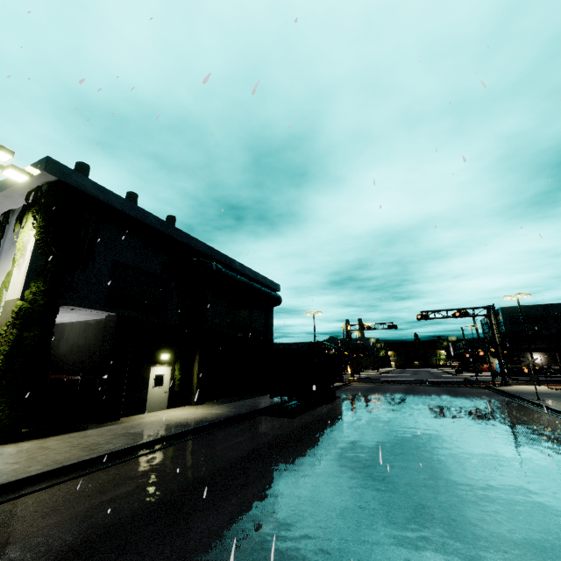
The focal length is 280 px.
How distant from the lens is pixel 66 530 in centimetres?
499

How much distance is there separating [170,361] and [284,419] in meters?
7.63

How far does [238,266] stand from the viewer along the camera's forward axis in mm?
23219

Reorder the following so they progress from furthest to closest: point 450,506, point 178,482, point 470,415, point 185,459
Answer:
point 470,415
point 185,459
point 178,482
point 450,506

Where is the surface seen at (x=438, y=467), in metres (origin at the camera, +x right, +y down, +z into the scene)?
(4.43, 5.24, 7.86)

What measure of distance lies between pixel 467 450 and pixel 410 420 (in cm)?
509

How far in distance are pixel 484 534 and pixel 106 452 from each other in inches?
372

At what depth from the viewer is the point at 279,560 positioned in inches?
165

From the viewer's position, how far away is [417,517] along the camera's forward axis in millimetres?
5340

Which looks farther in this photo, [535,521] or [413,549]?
[535,521]

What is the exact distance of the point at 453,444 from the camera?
10.0m

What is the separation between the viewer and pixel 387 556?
14.0ft

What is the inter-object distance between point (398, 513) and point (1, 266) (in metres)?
17.6

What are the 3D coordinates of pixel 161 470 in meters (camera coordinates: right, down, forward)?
(-3.30, 5.27, 7.79)

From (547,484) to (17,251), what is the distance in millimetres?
18389

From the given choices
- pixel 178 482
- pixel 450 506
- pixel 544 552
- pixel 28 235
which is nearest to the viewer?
pixel 544 552

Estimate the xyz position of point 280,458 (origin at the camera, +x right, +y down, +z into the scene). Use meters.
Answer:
(-0.01, 5.53, 8.73)

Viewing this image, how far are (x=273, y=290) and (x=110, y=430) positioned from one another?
20.0 m

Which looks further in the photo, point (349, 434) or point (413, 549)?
point (349, 434)

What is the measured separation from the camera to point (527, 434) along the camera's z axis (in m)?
11.4

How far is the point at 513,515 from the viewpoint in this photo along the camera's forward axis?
5.38 meters

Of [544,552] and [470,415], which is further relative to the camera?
[470,415]

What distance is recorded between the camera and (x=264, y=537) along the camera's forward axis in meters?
4.75
